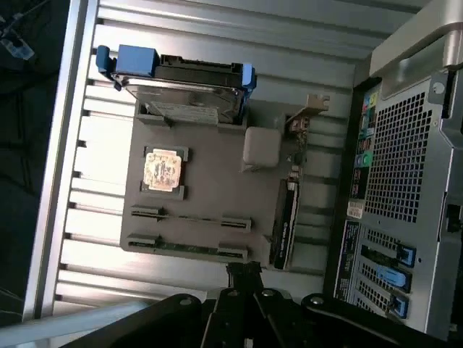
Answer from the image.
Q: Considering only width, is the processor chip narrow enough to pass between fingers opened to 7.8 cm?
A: yep
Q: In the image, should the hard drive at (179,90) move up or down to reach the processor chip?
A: down
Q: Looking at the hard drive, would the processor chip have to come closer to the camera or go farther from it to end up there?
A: closer
